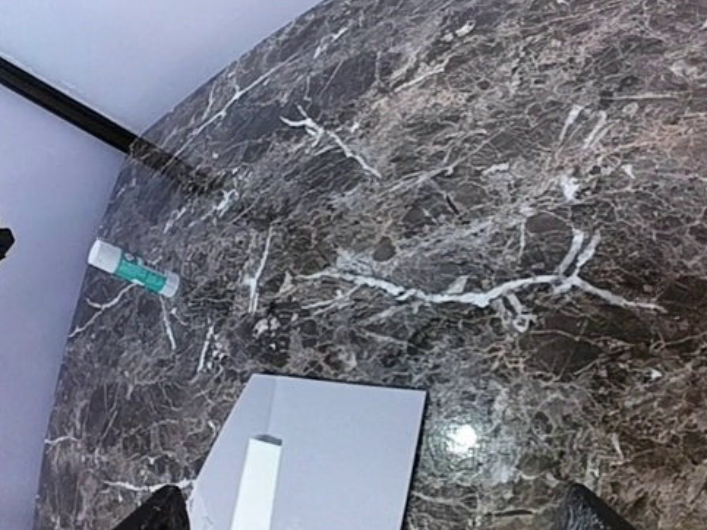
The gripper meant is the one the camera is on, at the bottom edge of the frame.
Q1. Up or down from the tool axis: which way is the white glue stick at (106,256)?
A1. Down

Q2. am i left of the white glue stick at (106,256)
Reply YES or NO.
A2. NO

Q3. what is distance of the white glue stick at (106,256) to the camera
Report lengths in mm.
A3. Approximately 400 mm

